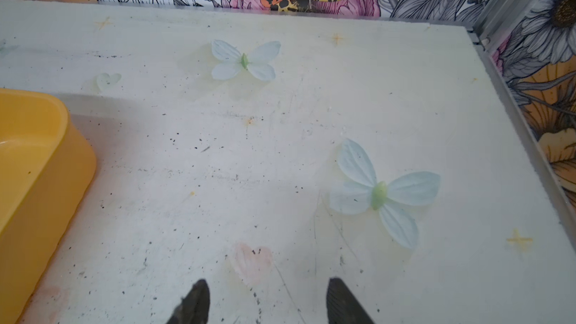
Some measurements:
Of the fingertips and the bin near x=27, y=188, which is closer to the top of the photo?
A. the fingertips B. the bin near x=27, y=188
B
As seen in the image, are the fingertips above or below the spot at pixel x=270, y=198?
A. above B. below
B
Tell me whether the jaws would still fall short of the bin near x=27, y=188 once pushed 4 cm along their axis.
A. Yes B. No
A
